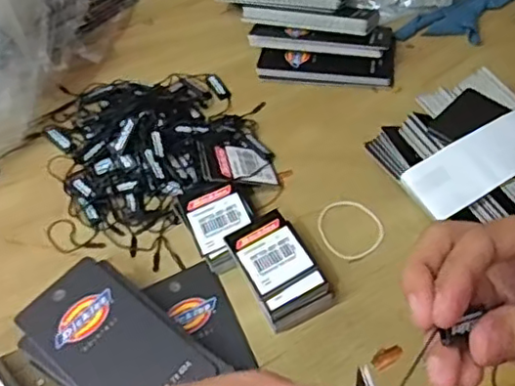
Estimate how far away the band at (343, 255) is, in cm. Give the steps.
Opposite edges: (317, 231), (385, 231)
Real span ≈ 4.5 cm
Apparent span = 385 − 317 = 68 px
Focal length ≈ 620 px
Depth = focal length × real span ÷ apparent span = 620 × 4.5 ÷ 68 = 41.0 cm
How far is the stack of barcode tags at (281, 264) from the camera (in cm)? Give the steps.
Opposite edges: (257, 221), (310, 319)
Real span ≈ 6.7 cm
Apparent span = √((310 − 257)² + (319 − 221)²) = 111 px
Depth = focal length × real span ÷ apparent span = 620 × 6.7 ÷ 111 = 37.4 cm
